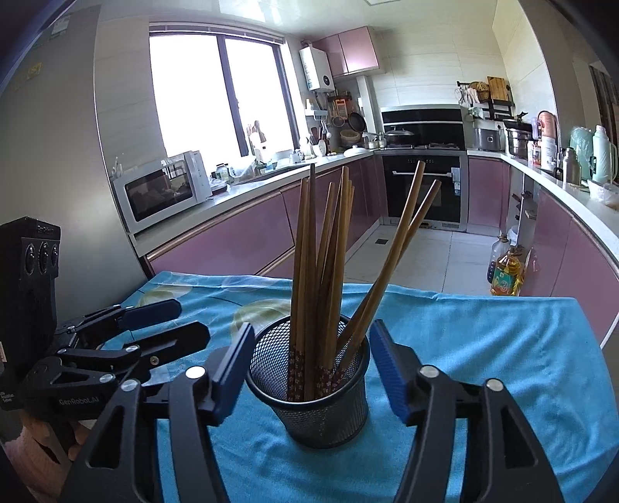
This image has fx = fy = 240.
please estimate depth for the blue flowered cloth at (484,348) 20.5 centimeters
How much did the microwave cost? Can't tell from the photo.
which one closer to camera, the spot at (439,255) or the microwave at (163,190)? The microwave at (163,190)
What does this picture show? A robotic gripper is in front of a black mesh cup of wooden chopsticks on a blue cloth, with a kitchen with purple cabinets behind it.
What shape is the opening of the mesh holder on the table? The opening of the mesh holder is round.
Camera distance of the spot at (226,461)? 16.0 centimeters
